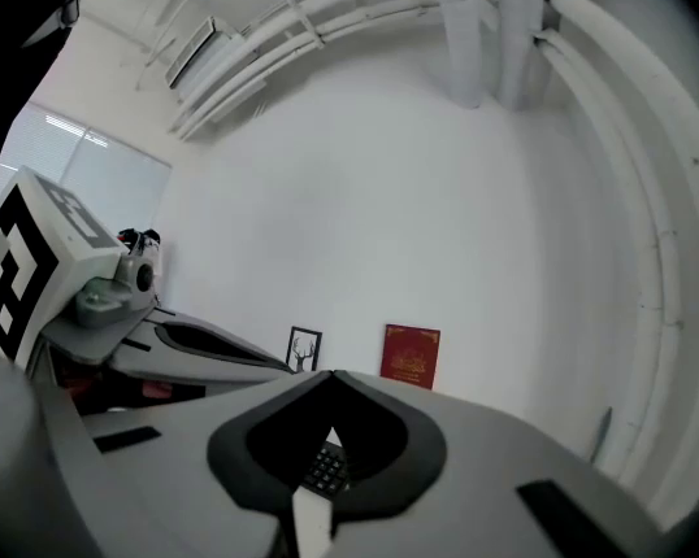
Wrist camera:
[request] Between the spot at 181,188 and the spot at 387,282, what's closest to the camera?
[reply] the spot at 387,282
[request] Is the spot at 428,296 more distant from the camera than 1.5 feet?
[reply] yes
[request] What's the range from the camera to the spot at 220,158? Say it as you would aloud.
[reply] five feet
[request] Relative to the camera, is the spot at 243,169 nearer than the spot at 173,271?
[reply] yes
